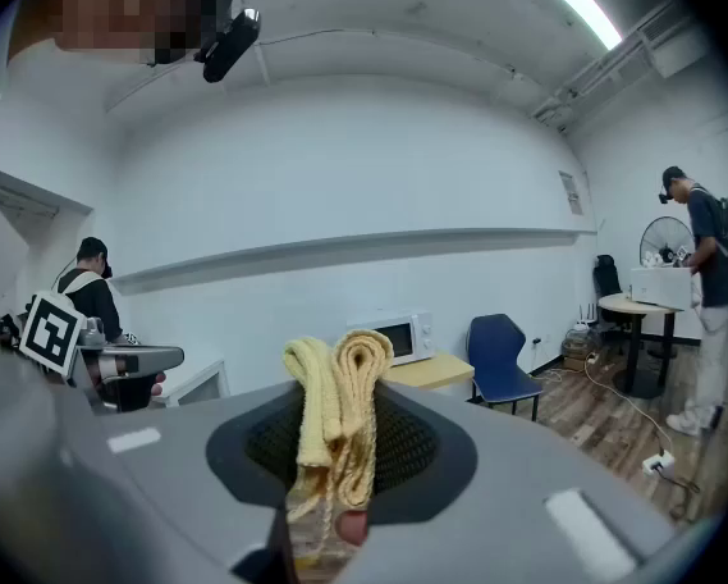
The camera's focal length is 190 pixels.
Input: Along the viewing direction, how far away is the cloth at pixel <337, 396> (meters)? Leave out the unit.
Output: 0.08
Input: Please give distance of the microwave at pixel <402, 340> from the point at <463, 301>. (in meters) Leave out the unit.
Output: 0.83
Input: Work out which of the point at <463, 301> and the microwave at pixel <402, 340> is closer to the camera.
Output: microwave at pixel <402, 340>
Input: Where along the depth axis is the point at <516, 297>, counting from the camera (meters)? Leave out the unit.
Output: 1.59
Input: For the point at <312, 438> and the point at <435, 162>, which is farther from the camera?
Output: point at <435, 162>
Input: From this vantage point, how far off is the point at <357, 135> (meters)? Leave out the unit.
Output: 1.21
